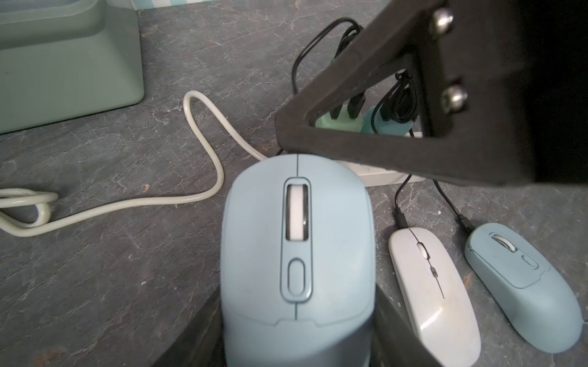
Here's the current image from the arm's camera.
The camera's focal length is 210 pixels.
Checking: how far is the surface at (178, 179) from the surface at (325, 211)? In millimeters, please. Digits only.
208
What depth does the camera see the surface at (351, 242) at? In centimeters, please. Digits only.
7.1
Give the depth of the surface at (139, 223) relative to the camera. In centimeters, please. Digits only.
20.3
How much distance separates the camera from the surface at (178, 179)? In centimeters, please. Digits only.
22.7
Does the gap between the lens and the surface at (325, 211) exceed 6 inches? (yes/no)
no
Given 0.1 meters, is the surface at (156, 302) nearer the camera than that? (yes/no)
no
